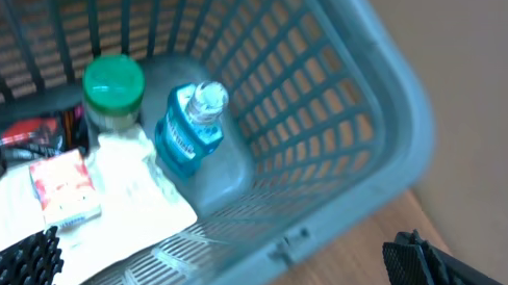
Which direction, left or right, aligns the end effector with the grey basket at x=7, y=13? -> Compared with the jaws, the grey basket is off to the left.
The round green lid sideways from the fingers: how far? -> The side offset from the fingertips to the round green lid works out to 0.118 m to the left.
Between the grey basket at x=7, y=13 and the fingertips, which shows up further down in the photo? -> The fingertips are further down in the photo.
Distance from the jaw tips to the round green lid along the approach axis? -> Along where the gripper points, the separation between its tips and the round green lid is 0.284 m.
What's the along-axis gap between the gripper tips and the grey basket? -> The fingertips would come level with the grey basket after a forward move of 0.233 m.
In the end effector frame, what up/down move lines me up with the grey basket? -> To line the gripper up with the grey basket in its own frame, it must move 0.038 m up.
